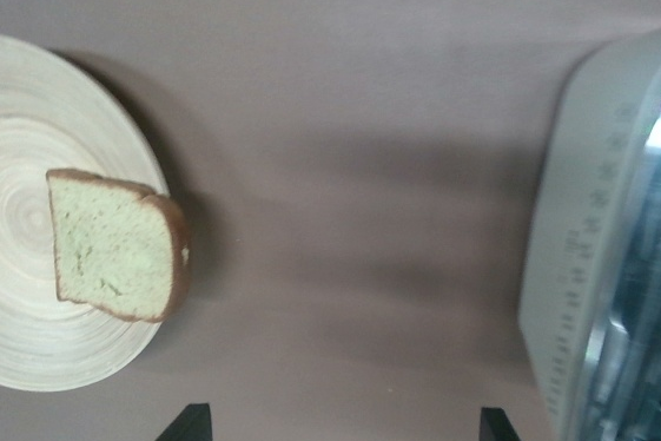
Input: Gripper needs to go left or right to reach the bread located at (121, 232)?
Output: Should be left.
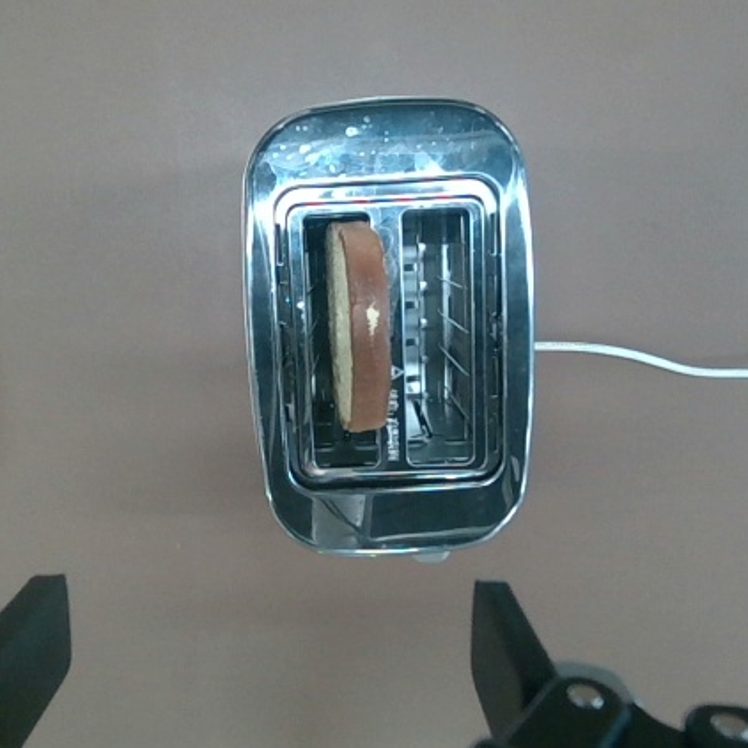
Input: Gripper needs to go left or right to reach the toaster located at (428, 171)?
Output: Should be right.
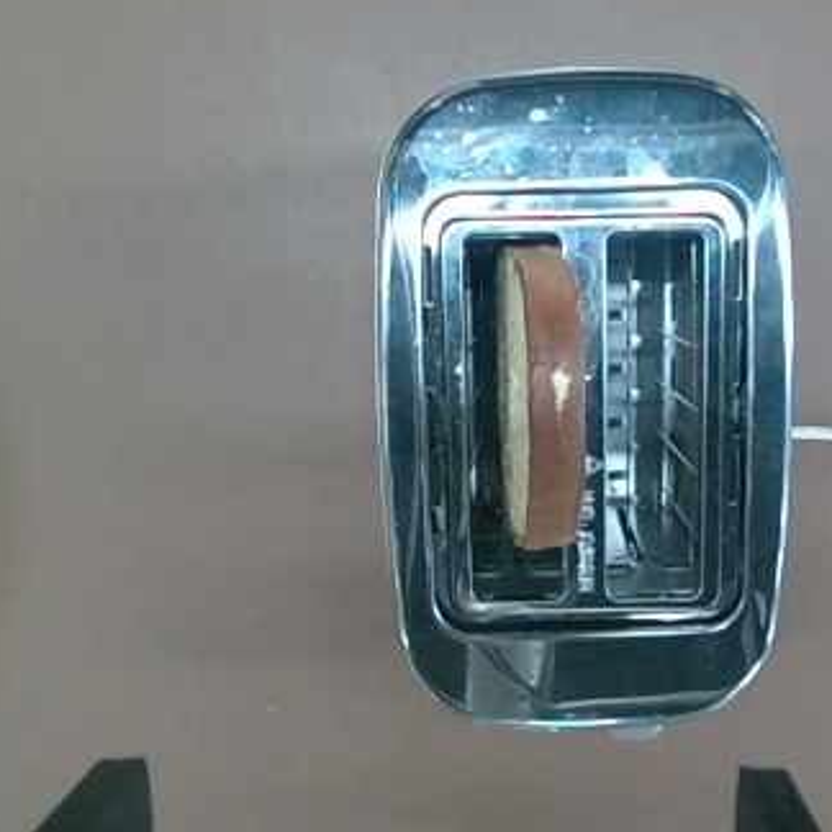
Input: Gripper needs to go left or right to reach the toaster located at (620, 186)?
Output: Should be right.
